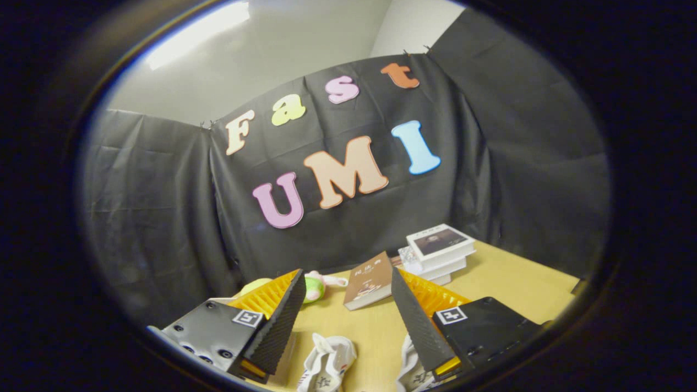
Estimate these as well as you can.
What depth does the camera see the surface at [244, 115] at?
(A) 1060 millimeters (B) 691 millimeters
(A)

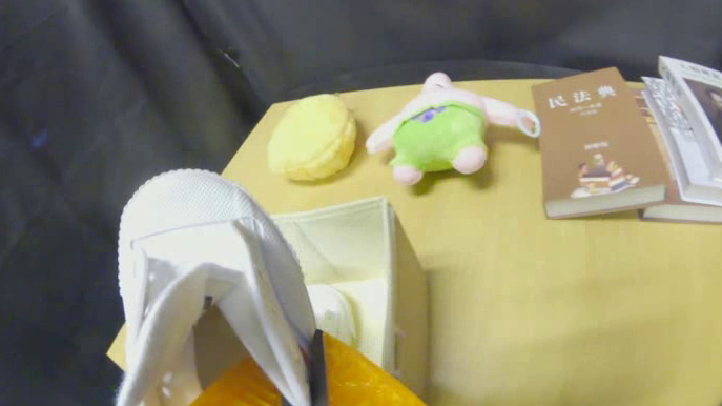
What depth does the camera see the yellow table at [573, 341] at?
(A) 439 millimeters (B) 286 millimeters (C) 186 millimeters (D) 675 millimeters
(B)

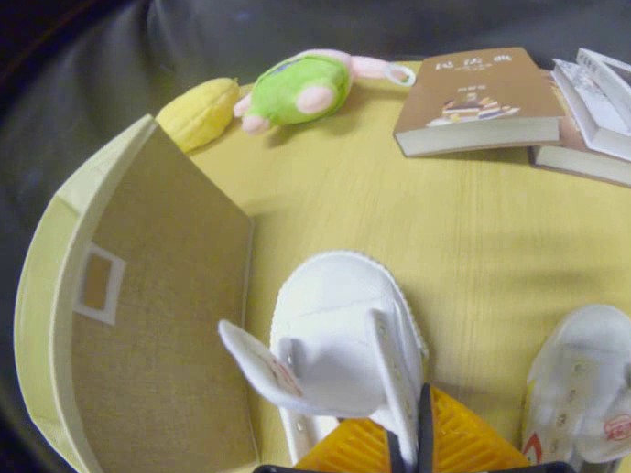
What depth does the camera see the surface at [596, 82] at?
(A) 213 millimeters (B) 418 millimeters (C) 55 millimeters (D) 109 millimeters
(A)

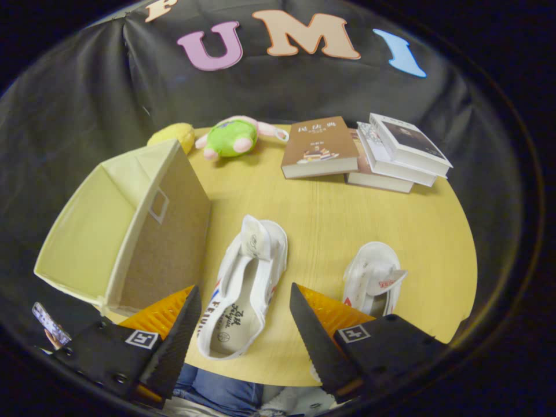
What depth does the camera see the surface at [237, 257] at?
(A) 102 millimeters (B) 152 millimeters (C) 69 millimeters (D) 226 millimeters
(D)

